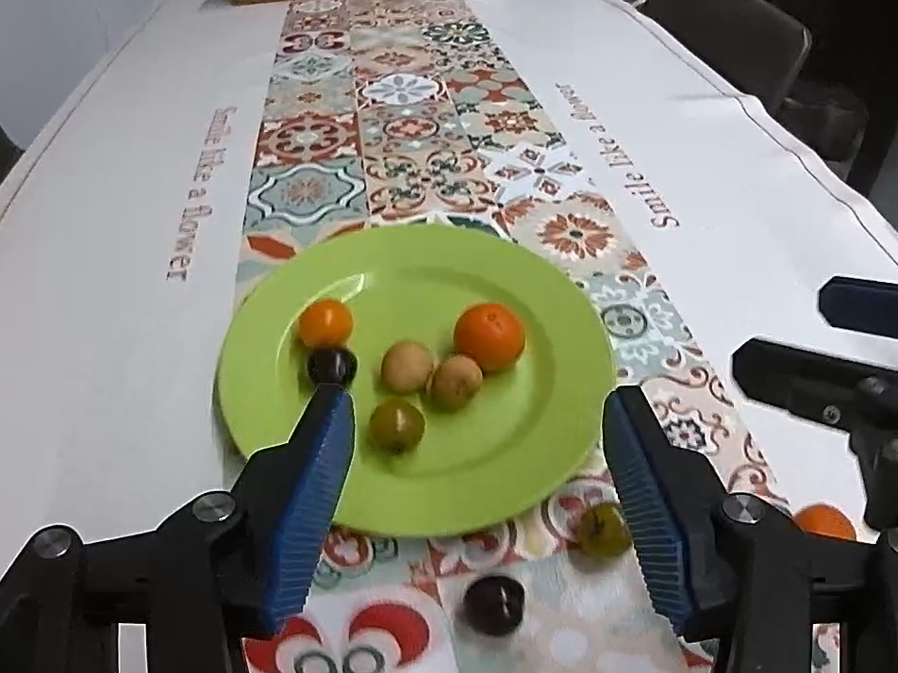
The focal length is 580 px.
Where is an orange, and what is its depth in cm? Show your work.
Pixel: (487, 331)
Opposite edges: (461, 313), (518, 356)
Apparent size = √((518 − 461)² + (356 − 313)²) = 71 px
Actual size ≈ 3.8 cm
Distance from the camera = focal length × actual size / apparent size = 580 × 3.8 / 71 = 31.0 cm
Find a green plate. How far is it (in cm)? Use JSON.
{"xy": [492, 458], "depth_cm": 27.3}
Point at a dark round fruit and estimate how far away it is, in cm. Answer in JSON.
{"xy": [492, 602], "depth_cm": 20.9}
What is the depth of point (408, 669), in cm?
19.8
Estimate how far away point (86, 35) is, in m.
1.417
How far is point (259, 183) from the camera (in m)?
0.464
